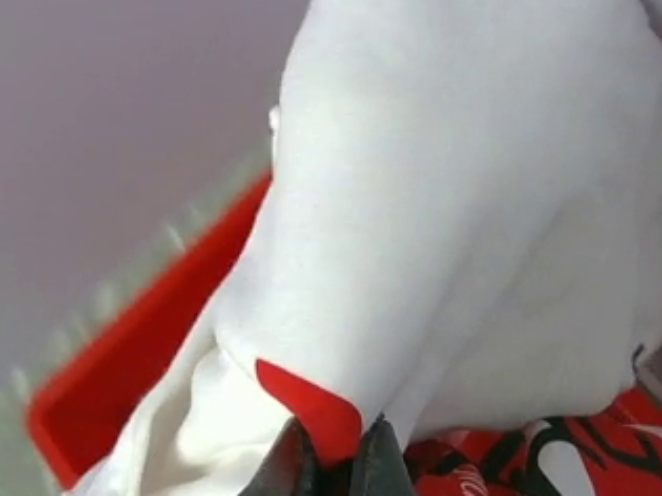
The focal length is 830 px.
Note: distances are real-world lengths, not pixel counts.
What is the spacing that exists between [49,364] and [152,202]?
0.150 meters

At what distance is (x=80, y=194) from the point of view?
0.547 meters

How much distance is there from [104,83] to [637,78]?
36.1cm

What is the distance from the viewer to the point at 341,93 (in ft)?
0.557

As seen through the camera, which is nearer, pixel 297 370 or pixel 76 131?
pixel 297 370

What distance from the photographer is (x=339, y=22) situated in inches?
7.04

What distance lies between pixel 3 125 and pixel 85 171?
0.073 meters

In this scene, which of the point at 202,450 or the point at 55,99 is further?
the point at 55,99

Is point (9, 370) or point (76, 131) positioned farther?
point (9, 370)

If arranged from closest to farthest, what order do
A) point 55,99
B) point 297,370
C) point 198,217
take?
point 297,370 → point 55,99 → point 198,217

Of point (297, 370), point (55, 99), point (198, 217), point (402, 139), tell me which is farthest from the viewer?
point (198, 217)

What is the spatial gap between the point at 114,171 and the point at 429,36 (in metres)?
0.405

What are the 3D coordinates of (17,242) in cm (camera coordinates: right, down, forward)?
(-20.0, -0.2, 54.1)

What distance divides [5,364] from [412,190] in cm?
54.3

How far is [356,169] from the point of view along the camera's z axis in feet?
0.533

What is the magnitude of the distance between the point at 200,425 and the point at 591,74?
118 mm

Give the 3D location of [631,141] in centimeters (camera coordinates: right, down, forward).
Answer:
(7.2, -2.5, 19.8)

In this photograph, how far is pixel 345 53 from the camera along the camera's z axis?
0.572 ft

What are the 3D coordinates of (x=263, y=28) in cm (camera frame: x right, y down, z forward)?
(-4.2, -13.7, 54.2)

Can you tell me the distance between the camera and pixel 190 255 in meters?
0.527

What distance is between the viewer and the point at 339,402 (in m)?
0.139

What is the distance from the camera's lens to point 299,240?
15.7 cm

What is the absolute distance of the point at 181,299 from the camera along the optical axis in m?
0.534
